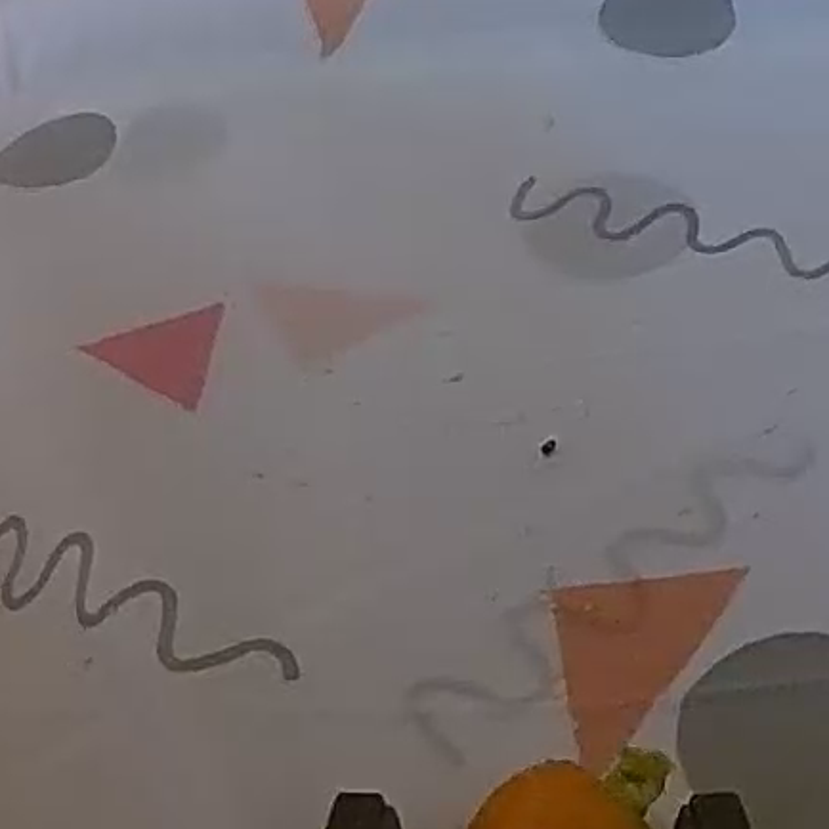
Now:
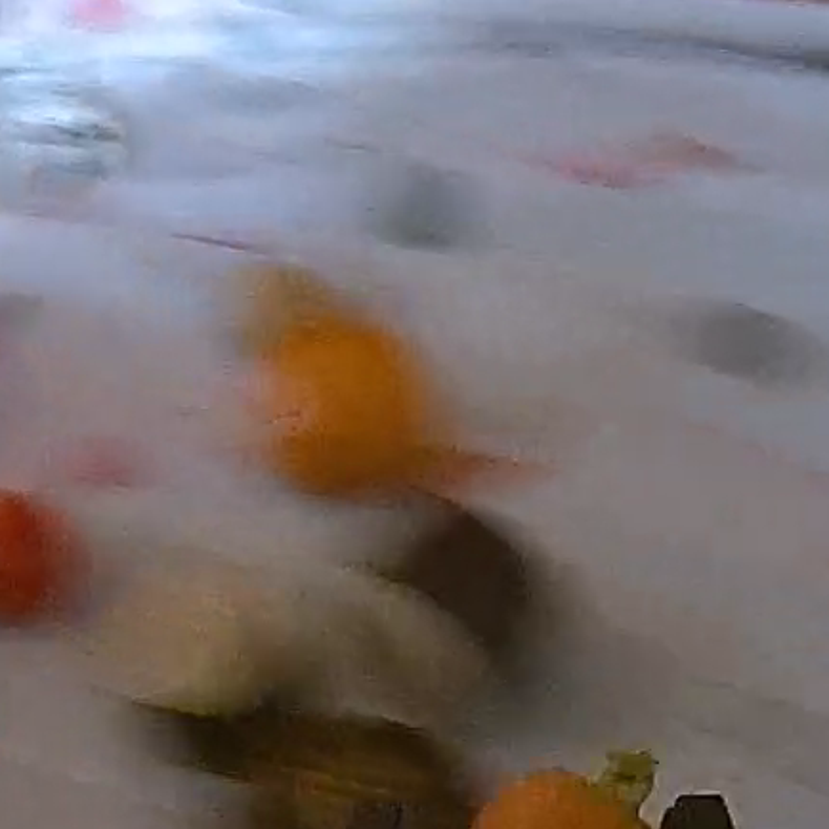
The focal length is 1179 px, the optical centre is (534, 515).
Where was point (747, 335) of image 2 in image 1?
[68, 144]
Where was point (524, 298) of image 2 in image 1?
out of view
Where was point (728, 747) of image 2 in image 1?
out of view
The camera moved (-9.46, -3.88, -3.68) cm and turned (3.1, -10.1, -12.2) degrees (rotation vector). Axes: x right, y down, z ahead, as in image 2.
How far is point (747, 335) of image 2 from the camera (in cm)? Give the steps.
In image 1: (68, 144)
Lens distortion: too large to triangulate
Estimated depth ≈ 28.9 cm
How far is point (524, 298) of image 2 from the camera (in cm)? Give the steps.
In image 1: out of view, so can't triangulate
Estimated depth ≈ 30.5 cm
